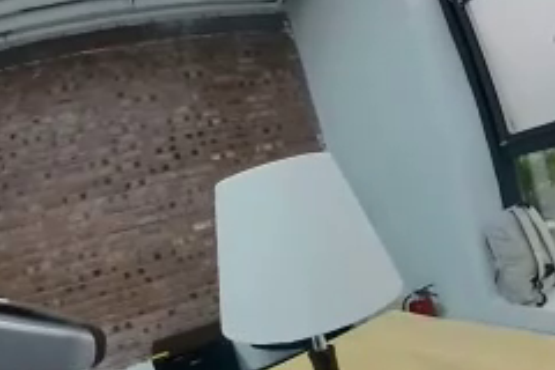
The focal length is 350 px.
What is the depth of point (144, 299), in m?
1.997
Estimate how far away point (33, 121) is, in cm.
187.0
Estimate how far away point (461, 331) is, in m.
0.600
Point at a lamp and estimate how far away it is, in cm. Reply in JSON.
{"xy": [304, 262], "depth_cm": 32.2}
